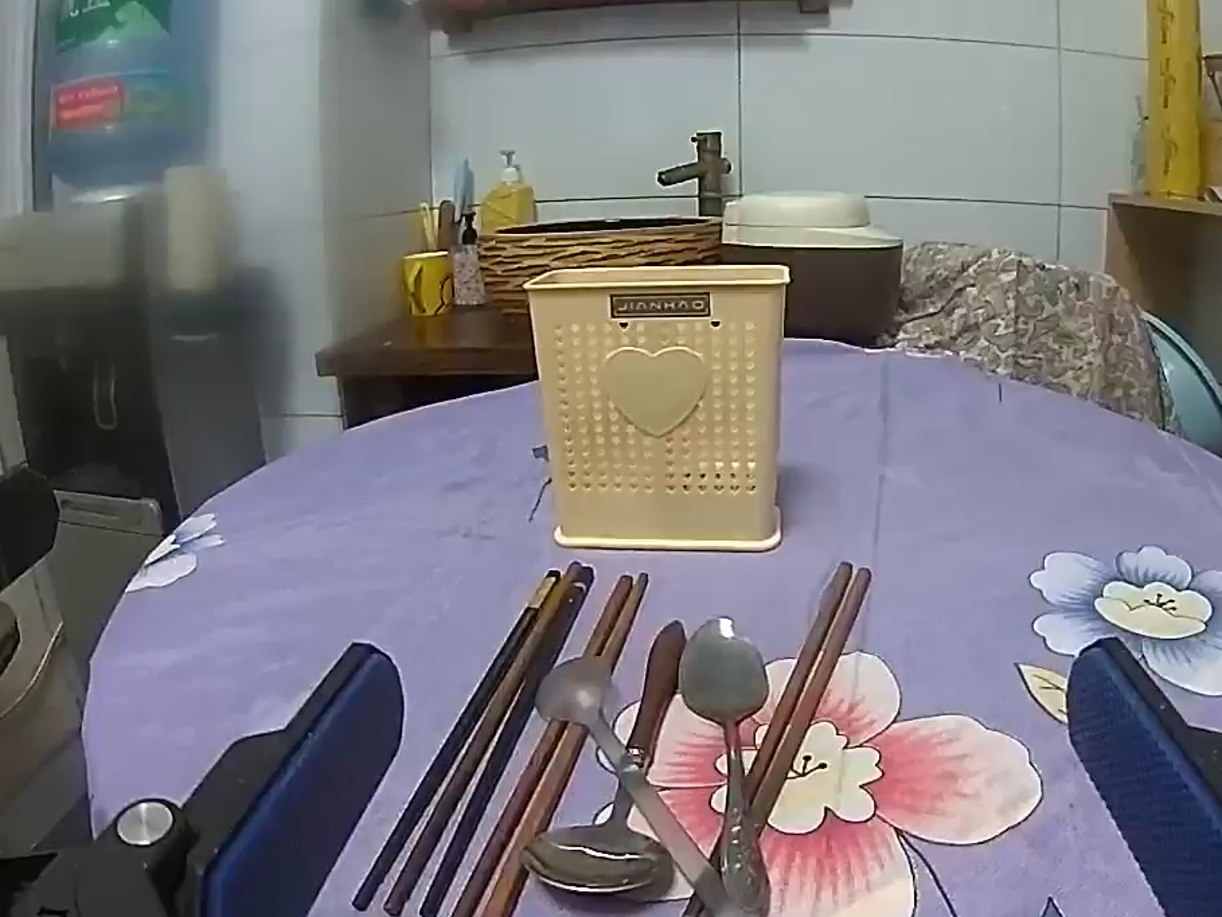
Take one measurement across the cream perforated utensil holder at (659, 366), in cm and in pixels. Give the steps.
Actual span ~ 13.0 cm
Edge pixels: (543, 408), (779, 408)
Apparent span = 779 - 543 = 236 px
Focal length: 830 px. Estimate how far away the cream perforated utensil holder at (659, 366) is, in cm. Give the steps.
Distance from the camera = focal length * actual span / apparent span = 830 * 13.0 / 236 = 45.7 cm
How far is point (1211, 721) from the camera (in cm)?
28.8
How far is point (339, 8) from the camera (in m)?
1.059
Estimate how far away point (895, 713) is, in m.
0.318
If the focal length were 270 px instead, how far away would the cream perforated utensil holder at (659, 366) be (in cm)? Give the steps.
Distance from the camera = focal length * actual span / apparent span = 270 * 13.0 / 236 = 14.9 cm
